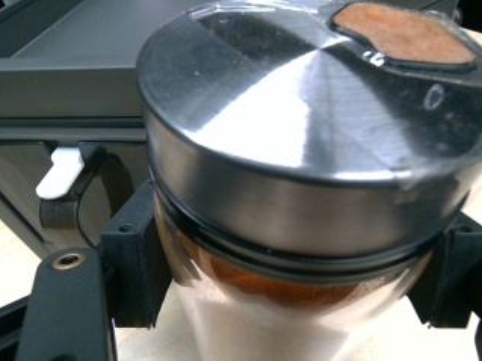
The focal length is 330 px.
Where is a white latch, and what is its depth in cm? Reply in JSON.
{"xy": [62, 171], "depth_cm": 10.0}
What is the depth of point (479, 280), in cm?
7.0
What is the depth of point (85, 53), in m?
0.186
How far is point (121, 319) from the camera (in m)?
0.073
